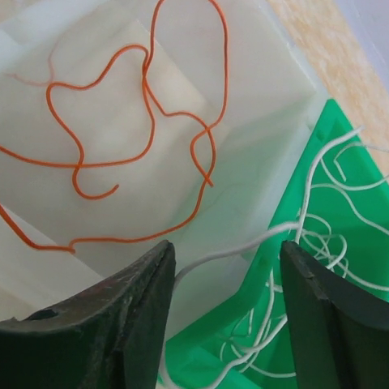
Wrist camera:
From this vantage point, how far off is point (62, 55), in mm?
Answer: 200 millimeters
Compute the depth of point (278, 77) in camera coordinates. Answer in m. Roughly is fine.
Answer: 0.20 meters
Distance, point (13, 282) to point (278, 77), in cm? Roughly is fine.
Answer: 17 centimeters
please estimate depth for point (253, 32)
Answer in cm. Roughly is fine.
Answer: 19 centimeters
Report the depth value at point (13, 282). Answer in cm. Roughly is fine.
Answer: 17 centimeters
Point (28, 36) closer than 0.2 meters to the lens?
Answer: Yes
